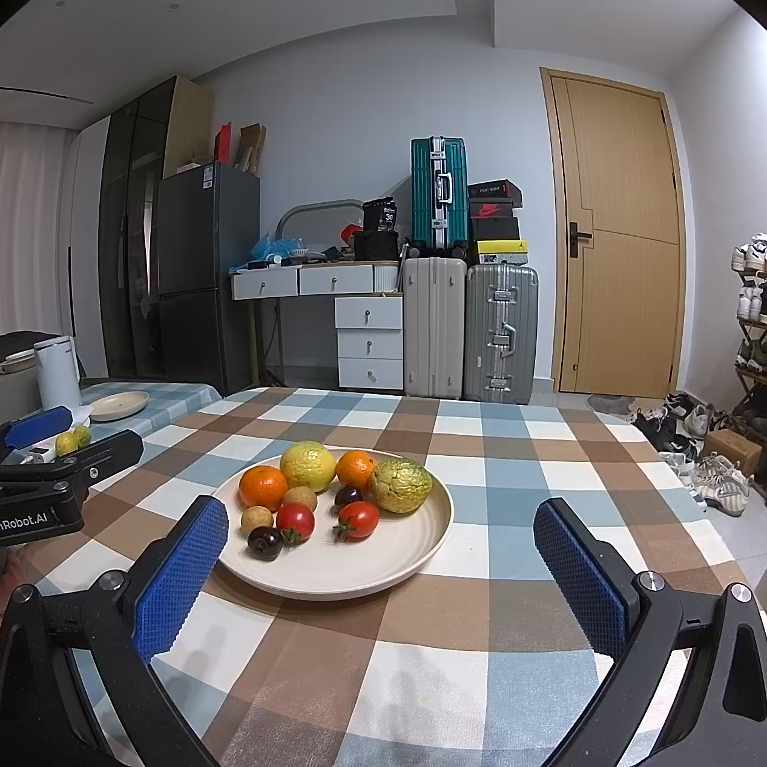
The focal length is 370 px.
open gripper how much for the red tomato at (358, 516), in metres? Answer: About 0.031 metres.
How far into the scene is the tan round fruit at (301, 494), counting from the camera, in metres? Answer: About 0.301 metres.
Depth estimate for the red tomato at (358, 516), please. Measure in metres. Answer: About 0.276 metres.
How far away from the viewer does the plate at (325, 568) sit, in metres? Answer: About 0.249 metres.
